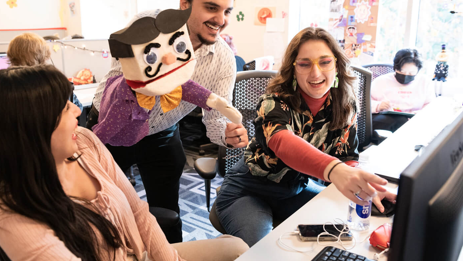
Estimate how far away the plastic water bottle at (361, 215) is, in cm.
108.8
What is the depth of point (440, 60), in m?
3.326
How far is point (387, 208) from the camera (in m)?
1.164
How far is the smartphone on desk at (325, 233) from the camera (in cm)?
102.4
